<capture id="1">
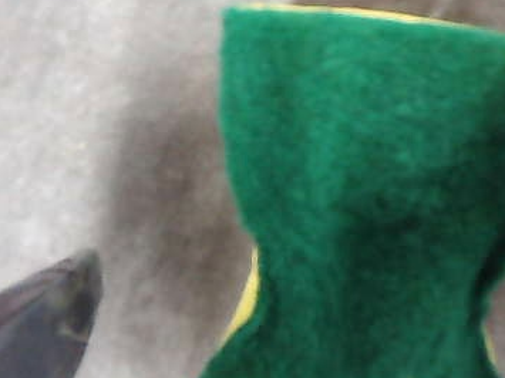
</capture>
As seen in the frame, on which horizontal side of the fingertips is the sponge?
Right
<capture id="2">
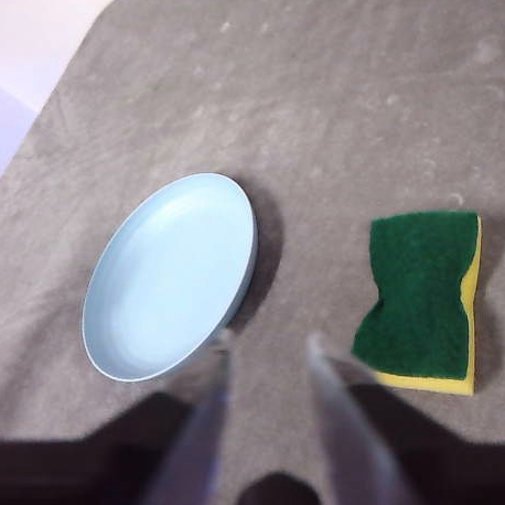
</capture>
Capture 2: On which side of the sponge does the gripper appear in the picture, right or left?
Left
